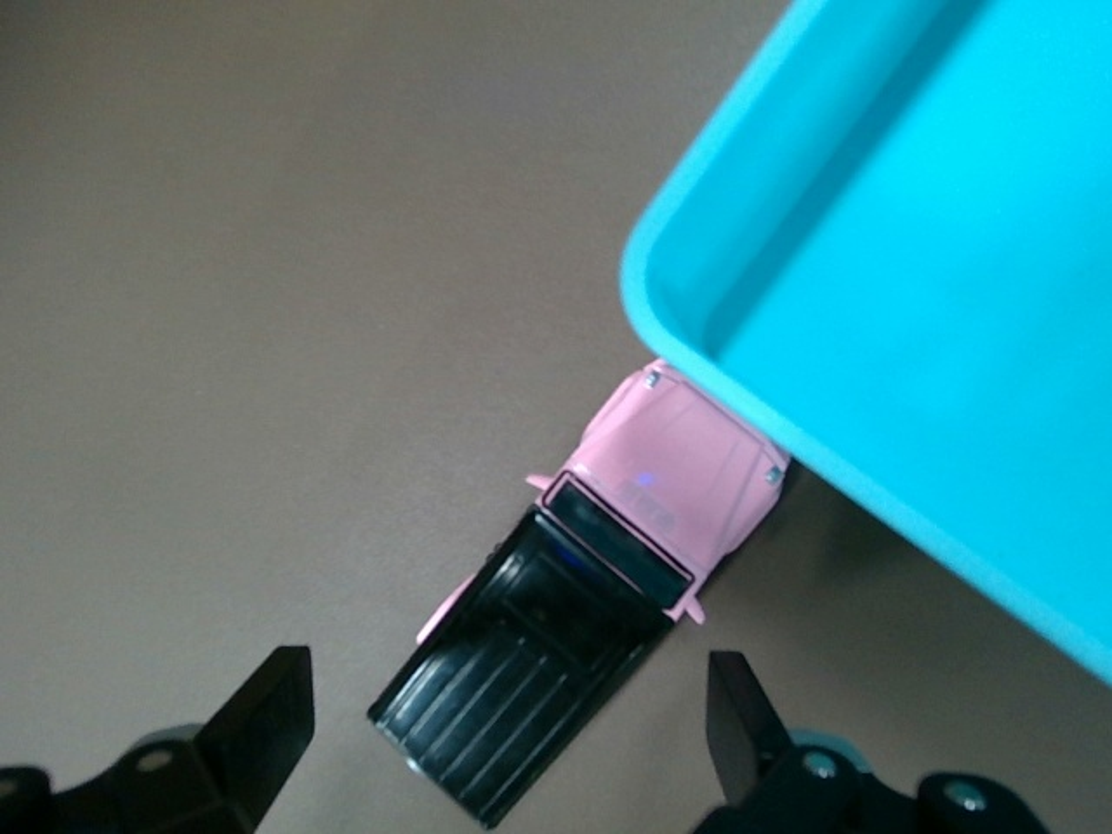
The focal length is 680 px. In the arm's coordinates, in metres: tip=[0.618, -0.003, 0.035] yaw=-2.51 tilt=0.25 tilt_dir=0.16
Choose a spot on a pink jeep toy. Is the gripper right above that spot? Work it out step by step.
Pink jeep toy: at (669, 478)
Going straight down, the gripper lands at: (520, 658)
Offset right in the picture ≈ 0.037 m
Offset up in the picture ≈ 0.044 m
Picture right, in the arm's axes = (cos(yaw), sin(yaw)) = (cos(-2.51), sin(-2.51)) = (-0.807, -0.590)
Picture up, in the arm's axes = (-sin(yaw), cos(yaw)) = (0.590, -0.807)
Move = offset right × picture right + offset up × picture up = 0.037 × (-0.807, -0.590) + 0.044 × (0.590, -0.807) = (-0.004, -0.057) m
New position = tip + move = (0.618, -0.003) + (-0.004, -0.057) = (0.614, -0.060) m
Distance to move = √((-0.004)² + (-0.057)²) = 0.057 m
Lined up (within 0.02 m)? 0.057 ≥ 0.02, so no
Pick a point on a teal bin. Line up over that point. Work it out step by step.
Teal bin: at (871, 259)
Going straight down, the gripper lands at: (520, 658)
Offset right in the picture ≈ 0.090 m
Offset up in the picture ≈ 0.101 m
Picture right, in the arm's axes = (cos(yaw), sin(yaw)) = (cos(-2.51), sin(-2.51)) = (-0.807, -0.590)
Picture up, in the arm's axes = (-sin(yaw), cos(yaw)) = (0.590, -0.807)
Move = offset right × picture right + offset up × picture up = 0.090 × (-0.807, -0.590) + 0.101 × (0.590, -0.807) = (-0.013, -0.135) m
New position = tip + move = (0.618, -0.003) + (-0.013, -0.135) = (0.605, -0.138) m
Distance to move = √((-0.013)² + (-0.135)²) = 0.136 m
Lined up before moving (within 0.02 m)? 0.136 ≥ 0.02, so no
